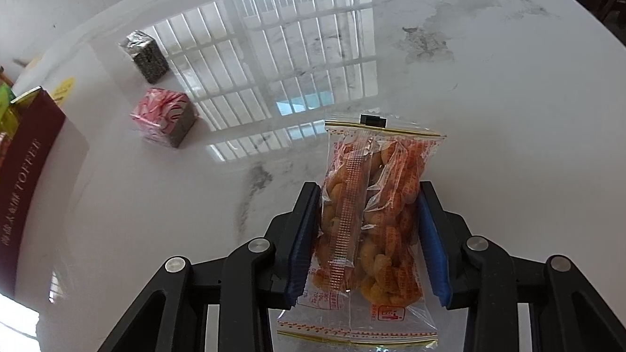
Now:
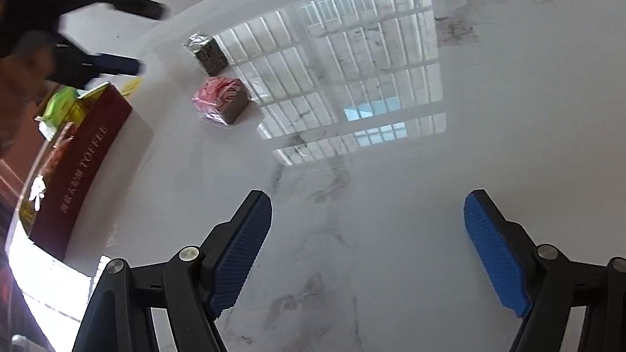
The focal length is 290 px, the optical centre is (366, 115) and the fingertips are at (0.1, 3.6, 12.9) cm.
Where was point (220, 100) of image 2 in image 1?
[164, 120]
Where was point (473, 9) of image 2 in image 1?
[442, 21]
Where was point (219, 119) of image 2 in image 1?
[163, 141]
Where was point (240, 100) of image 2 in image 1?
[186, 118]
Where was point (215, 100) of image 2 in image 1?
[159, 120]
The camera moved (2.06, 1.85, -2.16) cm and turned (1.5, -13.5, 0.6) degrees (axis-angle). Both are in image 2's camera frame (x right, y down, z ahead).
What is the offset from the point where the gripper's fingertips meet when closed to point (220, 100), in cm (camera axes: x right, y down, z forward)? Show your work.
Same point in image 1: (164, 120)
Lens distortion: too large to triangulate
Estimated depth ≈ 19.1 cm
Right of the camera ≈ -10.7 cm
Down from the camera ≈ -1.1 cm
From the fingertips = (right, down, depth) − fingertips = (-10.7, -1.1, 19.1) − (0.1, 3.6, 12.9) = (-10.8, -4.7, 6.2) cm
Is that point where the fingertips would close? no
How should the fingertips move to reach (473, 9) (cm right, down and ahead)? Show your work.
Same point in image 1: (442, 21)
Lens distortion: too large to triangulate
Estimated depth ≈ 22.8 cm
Right of the camera ≈ 9.3 cm
Down from the camera ≈ -9.2 cm
From the fingertips = (right, down, depth) − fingertips = (9.3, -9.2, 22.8) − (0.1, 3.6, 12.9) = (9.2, -12.8, 9.9) cm
Is that point where the fingertips would close? no
